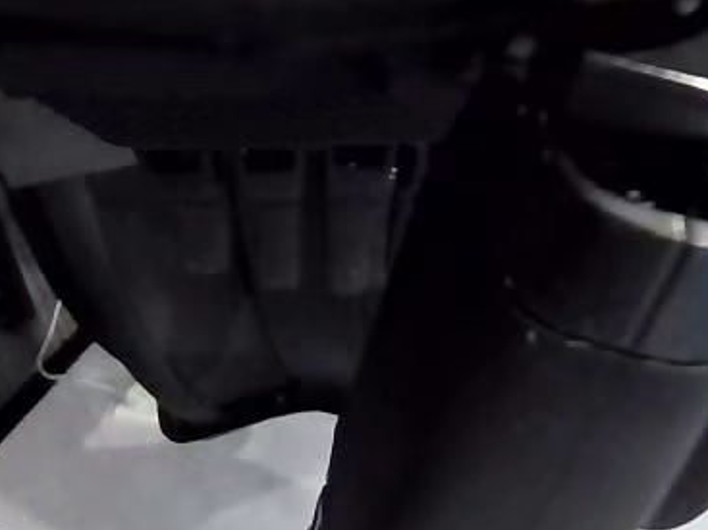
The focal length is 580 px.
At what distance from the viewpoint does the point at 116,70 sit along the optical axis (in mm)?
56

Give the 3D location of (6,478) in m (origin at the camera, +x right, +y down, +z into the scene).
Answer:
(-0.464, 0.287, 0.761)

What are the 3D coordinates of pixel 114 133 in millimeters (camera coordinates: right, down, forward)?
(-28, -15, 71)

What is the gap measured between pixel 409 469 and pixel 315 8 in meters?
0.040

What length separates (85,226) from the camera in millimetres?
440

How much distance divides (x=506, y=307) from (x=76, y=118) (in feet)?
0.170

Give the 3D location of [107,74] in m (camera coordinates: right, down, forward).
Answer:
(-0.023, -0.018, 0.057)

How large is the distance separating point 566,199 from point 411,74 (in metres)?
0.022

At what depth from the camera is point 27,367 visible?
34.50 inches

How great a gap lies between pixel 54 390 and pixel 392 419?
0.950 m

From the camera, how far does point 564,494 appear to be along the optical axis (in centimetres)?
4.9

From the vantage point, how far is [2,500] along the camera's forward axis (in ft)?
2.421

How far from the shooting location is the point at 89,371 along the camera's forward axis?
89.7 cm

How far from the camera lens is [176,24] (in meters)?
0.051

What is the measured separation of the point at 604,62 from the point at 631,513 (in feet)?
0.129

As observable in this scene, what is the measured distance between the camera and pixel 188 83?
58mm

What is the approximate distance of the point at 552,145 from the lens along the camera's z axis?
46 millimetres
